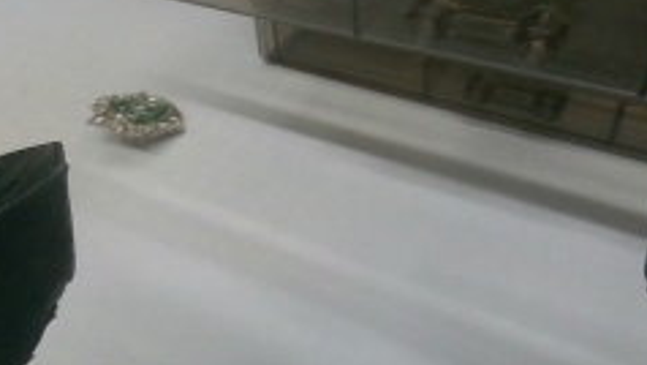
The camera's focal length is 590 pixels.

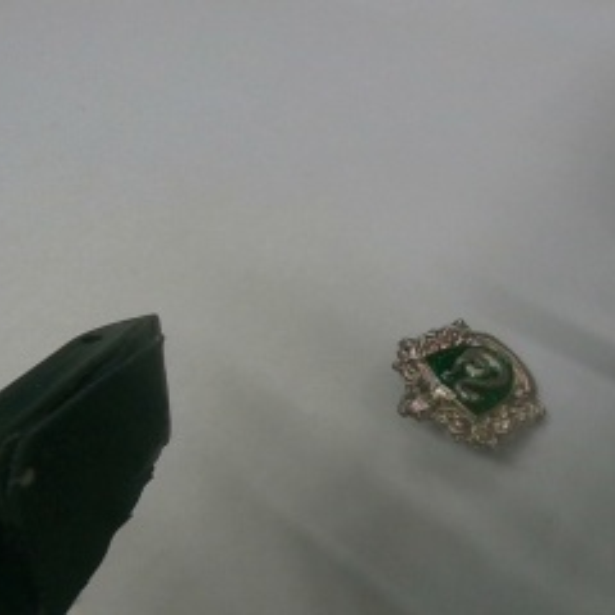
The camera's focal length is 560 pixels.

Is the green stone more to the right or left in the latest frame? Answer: right
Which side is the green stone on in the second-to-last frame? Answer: left
